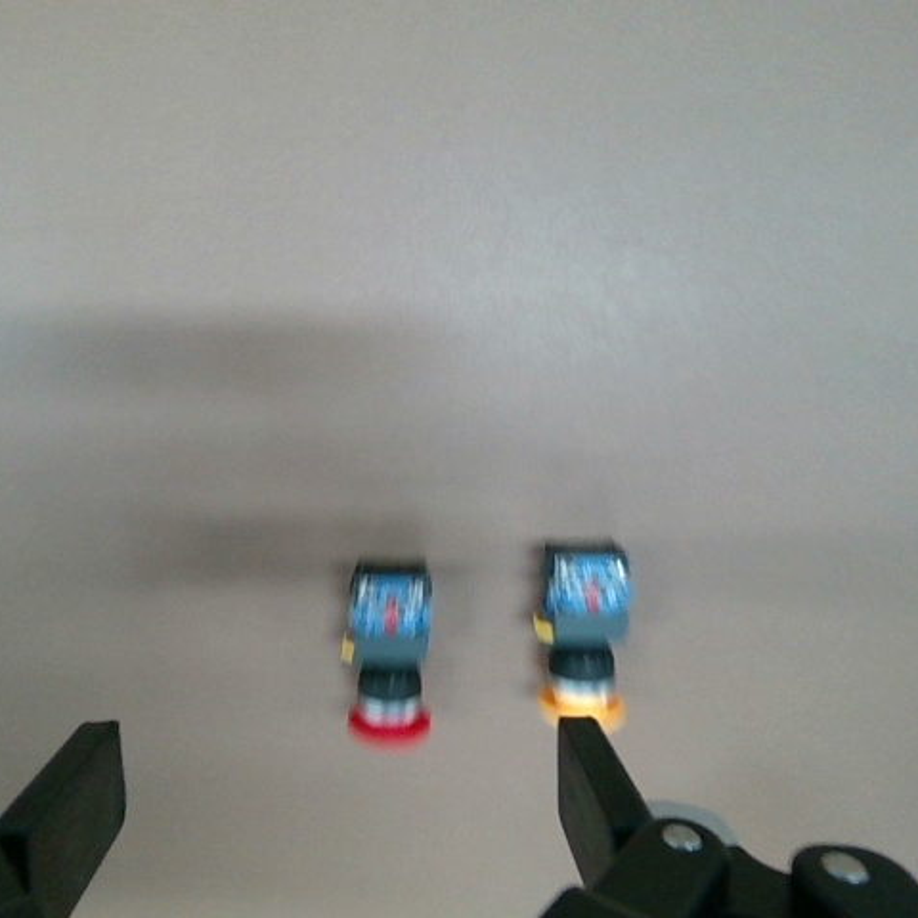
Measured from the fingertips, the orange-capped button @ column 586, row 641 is 0.19 m away.
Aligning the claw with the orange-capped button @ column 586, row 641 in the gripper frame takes 0.10 m to the right and 0.04 m down.
